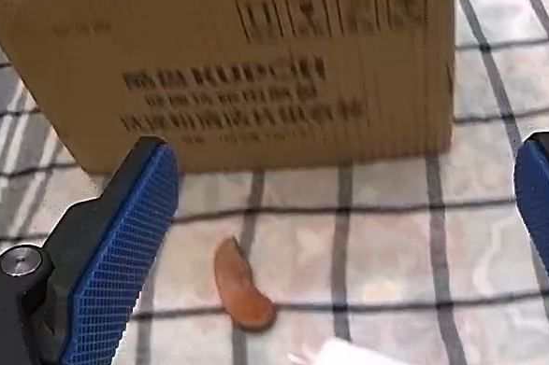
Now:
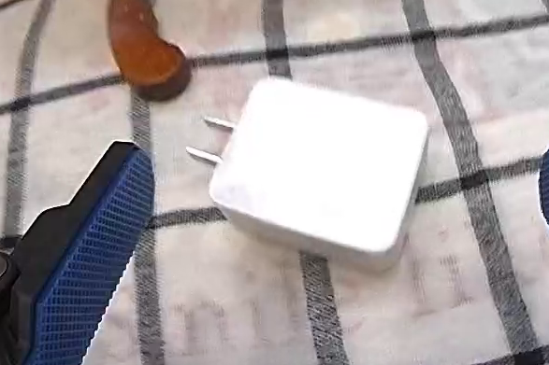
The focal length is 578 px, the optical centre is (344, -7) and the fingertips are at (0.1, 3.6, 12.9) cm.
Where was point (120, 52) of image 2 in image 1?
[223, 293]
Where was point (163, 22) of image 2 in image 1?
[256, 271]
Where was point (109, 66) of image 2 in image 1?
[214, 299]
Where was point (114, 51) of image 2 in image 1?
[219, 291]
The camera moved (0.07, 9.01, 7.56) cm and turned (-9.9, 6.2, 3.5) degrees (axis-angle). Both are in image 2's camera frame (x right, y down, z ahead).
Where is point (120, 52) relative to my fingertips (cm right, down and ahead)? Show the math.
Match in image 1: (223, 293)
Lens distortion: too large to triangulate
Estimated depth ≈ 19.9 cm
Right of the camera ≈ -8.2 cm
Down from the camera ≈ 2.2 cm
From the fingertips = (right, down, depth) - fingertips = (-8.2, 2.2, 19.9) - (0.1, 3.6, 12.9) = (-8.3, -1.4, 7.0) cm
Would the fingertips close on that exact spot? no
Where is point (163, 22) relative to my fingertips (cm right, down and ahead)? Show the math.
Match in image 1: (256, 271)
Lens distortion: too large to triangulate
Estimated depth ≈ 21.8 cm
Right of the camera ≈ -7.1 cm
Down from the camera ≈ 1.2 cm
From the fingertips = (right, down, depth) - fingertips = (-7.1, 1.2, 21.8) - (0.1, 3.6, 12.9) = (-7.2, -2.4, 8.9) cm
Would the fingertips close on that exact spot? no
